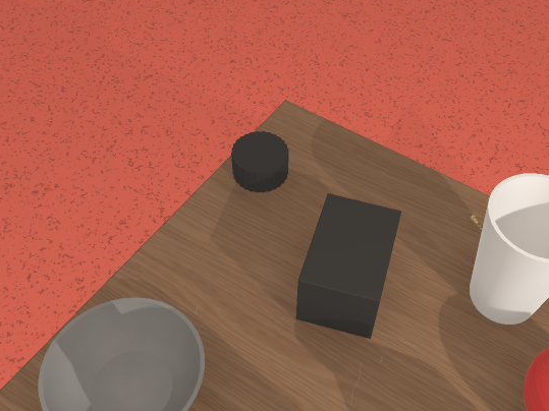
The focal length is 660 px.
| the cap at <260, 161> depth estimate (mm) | 591 |
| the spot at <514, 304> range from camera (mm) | 487 |
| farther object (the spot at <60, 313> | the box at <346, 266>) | spot at <60, 313> |
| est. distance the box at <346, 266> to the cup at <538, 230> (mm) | 159 |
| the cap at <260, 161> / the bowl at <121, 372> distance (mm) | 214 |
